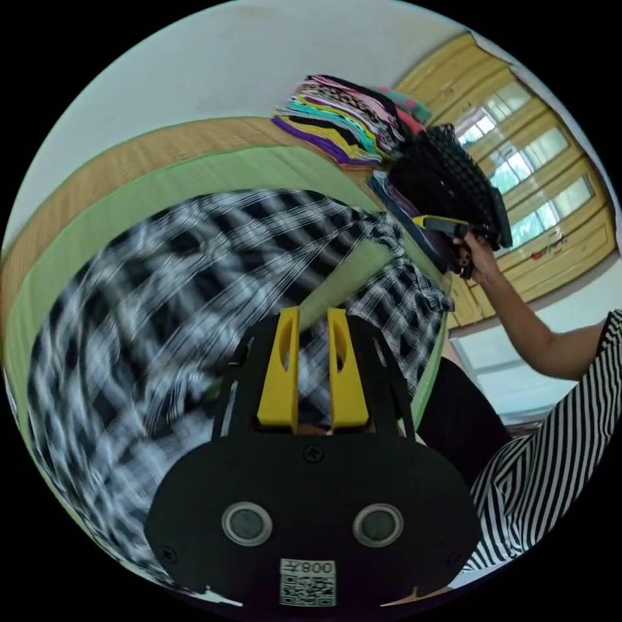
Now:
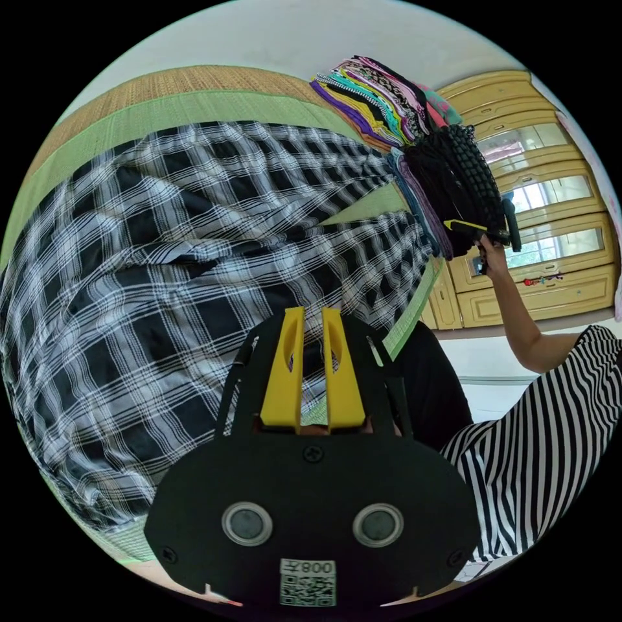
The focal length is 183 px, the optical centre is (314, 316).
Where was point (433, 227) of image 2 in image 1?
[436, 245]
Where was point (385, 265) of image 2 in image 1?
[401, 324]
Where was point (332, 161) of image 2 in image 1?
[320, 218]
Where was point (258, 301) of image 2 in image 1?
hidden
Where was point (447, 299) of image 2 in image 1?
[461, 294]
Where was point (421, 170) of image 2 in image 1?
[410, 188]
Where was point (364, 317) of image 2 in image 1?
hidden
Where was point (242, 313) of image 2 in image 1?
hidden
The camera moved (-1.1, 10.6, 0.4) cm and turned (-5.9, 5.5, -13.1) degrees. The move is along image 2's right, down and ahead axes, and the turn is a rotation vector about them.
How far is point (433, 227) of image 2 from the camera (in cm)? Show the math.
In image 1: (436, 245)
Lens distortion: too large to triangulate
Estimated depth: about 48.6 cm
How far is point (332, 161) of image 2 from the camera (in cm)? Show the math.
In image 1: (320, 218)
Lens distortion: too large to triangulate
Estimated depth: about 29.7 cm
